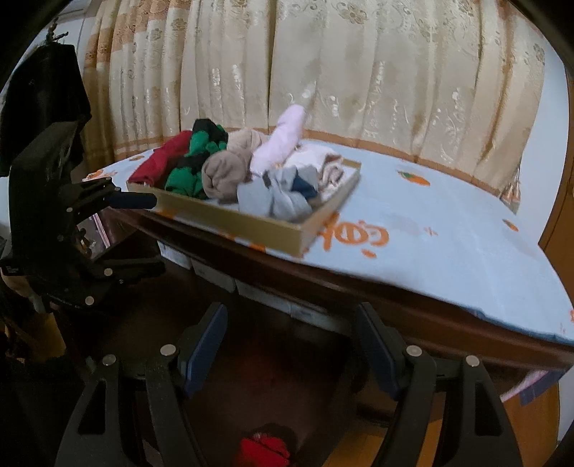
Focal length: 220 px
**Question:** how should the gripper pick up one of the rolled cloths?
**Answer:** pinch it gently around the middle and lift straight up so it doesn't unroll or drag its neighbours along.

**Question:** Check if the cardboard tray seen at [250, 219] is closer to camera than point [222, 268]. Answer yes or no.
**Answer:** yes

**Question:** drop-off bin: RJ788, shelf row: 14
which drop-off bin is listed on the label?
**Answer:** bin RJ788

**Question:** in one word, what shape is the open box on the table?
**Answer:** rectangular

**Question:** Can you tell me which is farther away, the table seen at [448, 230] or point [143, 158]?
**Answer:** point [143, 158]

**Question:** Using depth, how far is point [222, 268] from the cardboard tray seen at [250, 219], in cm? Roughly is fine.
**Answer:** 8 cm

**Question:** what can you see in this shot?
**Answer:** a table with a patterned light cover, a shallow box of rolled cloths, patterned curtains, a black robot arm and dark gripper fingers.

